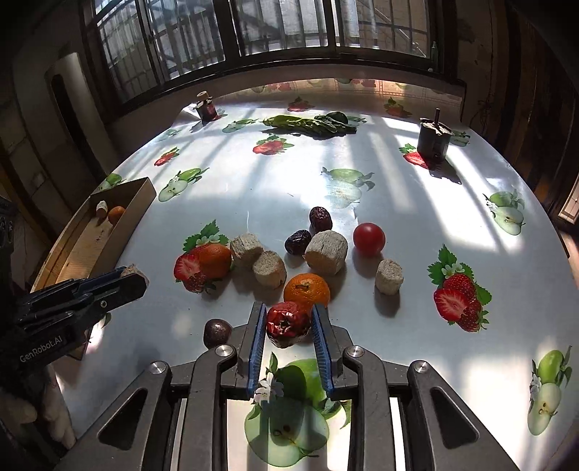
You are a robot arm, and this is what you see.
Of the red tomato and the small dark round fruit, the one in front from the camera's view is the small dark round fruit.
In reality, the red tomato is 31 mm wide.
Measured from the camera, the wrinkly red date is 107 mm away.
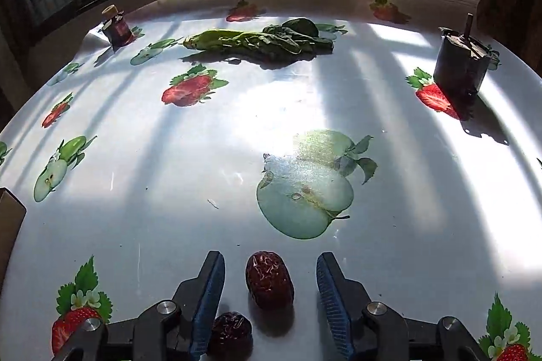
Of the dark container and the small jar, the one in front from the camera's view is the dark container.
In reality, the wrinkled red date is 21 mm wide.
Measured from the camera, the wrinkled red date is 117 mm away.
